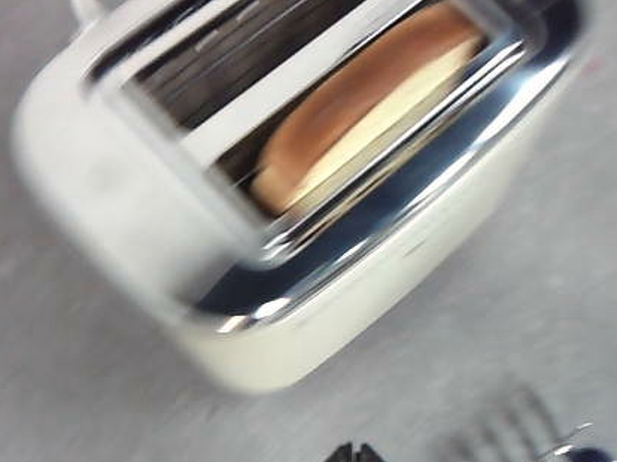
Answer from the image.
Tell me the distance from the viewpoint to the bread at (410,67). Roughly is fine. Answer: 25 cm.
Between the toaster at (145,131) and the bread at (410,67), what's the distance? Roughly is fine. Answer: 11 cm.
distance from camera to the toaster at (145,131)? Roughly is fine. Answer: 28 cm.
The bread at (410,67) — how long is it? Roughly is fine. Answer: 11 cm.
